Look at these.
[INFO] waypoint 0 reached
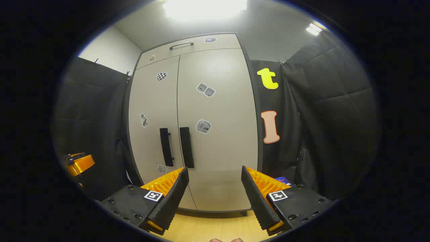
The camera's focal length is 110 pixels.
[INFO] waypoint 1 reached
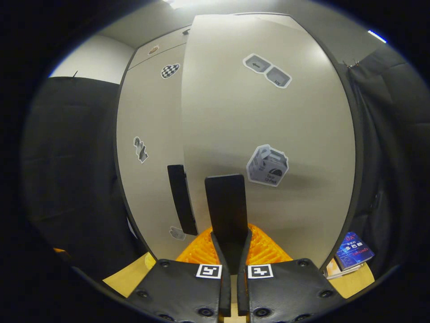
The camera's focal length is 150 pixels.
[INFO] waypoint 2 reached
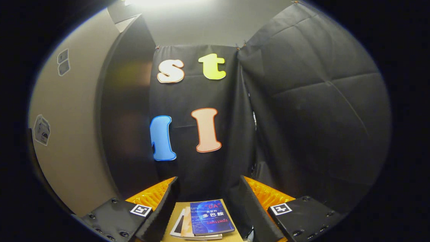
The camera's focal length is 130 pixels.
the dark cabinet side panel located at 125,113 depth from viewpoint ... 277 mm
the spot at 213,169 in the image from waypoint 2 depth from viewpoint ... 747 mm
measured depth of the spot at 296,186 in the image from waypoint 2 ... 407 mm
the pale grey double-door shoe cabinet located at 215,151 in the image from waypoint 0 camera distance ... 322 mm
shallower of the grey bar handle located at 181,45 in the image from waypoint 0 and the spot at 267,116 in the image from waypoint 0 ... the grey bar handle located at 181,45 in the image from waypoint 0
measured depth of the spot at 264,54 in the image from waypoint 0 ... 892 mm
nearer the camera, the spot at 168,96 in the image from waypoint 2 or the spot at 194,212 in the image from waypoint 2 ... the spot at 194,212 in the image from waypoint 2
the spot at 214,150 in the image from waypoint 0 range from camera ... 322 mm
